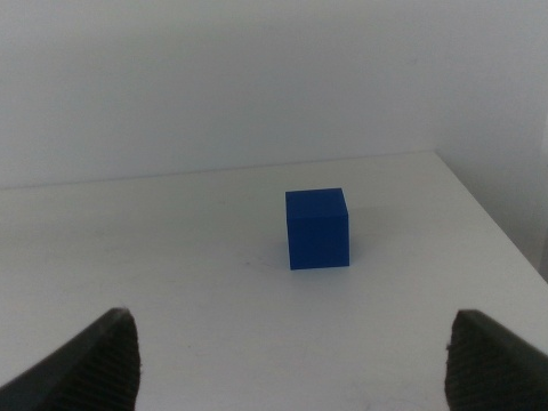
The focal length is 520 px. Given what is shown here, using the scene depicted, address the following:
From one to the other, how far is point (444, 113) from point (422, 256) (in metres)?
0.265

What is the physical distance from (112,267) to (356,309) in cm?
22.7

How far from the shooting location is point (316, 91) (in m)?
0.630

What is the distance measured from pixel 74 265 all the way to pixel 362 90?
38.4 cm

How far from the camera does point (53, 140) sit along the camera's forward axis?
25.39 inches

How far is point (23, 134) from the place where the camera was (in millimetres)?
640

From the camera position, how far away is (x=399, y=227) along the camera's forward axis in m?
0.506

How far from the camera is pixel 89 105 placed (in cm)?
62.6

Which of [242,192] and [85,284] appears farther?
[242,192]

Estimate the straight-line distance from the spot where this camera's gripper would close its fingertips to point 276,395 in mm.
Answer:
225

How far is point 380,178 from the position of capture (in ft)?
2.001

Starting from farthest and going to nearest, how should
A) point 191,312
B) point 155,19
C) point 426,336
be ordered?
point 155,19 > point 191,312 > point 426,336

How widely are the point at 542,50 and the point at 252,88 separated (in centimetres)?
34.8

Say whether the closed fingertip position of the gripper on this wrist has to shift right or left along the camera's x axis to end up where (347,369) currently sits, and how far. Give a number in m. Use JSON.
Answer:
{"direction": "right", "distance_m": 0.043}

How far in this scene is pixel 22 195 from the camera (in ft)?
2.080

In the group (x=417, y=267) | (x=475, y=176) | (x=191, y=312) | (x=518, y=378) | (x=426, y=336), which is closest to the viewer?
(x=518, y=378)

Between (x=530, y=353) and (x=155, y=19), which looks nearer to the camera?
(x=530, y=353)

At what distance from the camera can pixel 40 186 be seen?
659 millimetres

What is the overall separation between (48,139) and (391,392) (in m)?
0.517

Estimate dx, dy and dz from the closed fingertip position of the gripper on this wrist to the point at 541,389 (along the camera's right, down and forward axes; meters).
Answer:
(0.037, -0.002, -0.036)

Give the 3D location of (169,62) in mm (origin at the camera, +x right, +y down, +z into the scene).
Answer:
(-122, -168, 605)

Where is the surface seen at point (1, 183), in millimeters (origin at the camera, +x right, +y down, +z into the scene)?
(-352, -29, 667)

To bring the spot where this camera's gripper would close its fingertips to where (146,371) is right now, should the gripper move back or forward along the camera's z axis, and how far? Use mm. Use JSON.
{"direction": "forward", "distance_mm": 233}

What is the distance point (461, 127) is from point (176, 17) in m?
0.375

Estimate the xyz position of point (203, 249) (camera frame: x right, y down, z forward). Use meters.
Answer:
(-0.067, 0.042, 0.493)

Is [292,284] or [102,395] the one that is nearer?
[102,395]

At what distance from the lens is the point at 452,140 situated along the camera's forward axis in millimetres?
670
